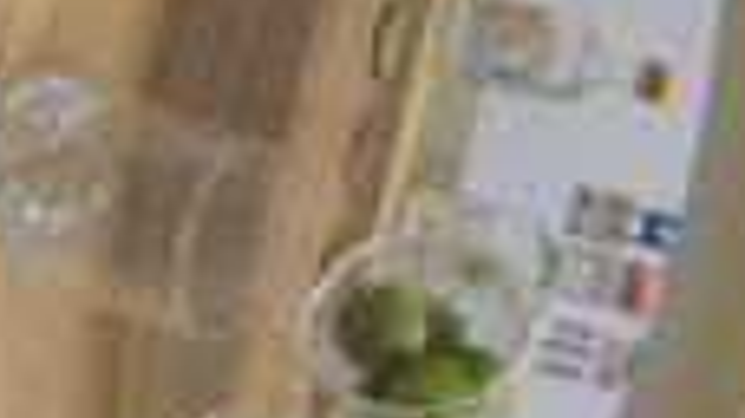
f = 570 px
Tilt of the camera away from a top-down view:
75 degrees
